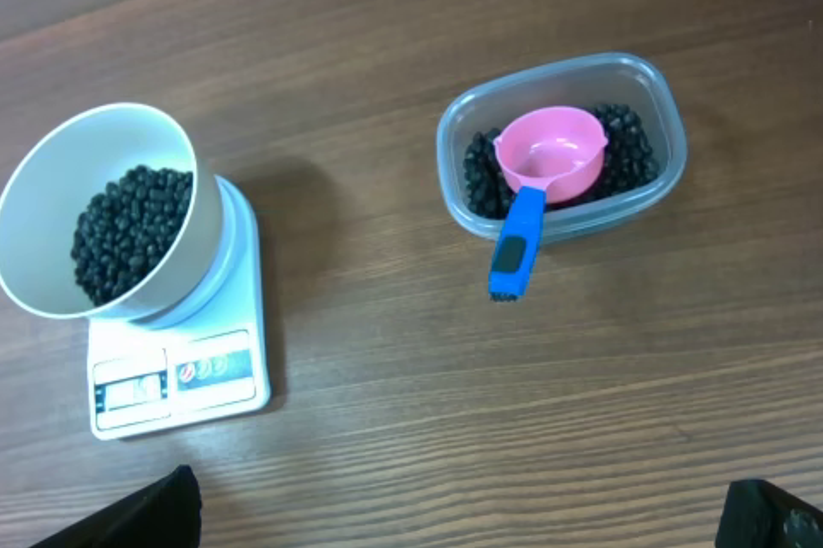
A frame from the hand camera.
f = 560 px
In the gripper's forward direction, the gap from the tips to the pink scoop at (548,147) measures 35.2 cm.
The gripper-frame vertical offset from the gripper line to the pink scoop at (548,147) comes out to 0.4 cm up.
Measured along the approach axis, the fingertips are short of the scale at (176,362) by 30.2 cm.
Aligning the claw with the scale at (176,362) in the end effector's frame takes 23.3 cm left and 15.4 cm down.
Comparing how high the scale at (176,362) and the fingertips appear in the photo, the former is higher.
